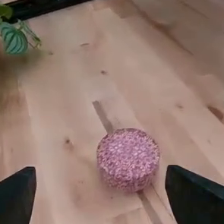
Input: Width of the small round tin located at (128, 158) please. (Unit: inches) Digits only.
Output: 2.3
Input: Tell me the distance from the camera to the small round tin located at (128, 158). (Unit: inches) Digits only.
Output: 9.3
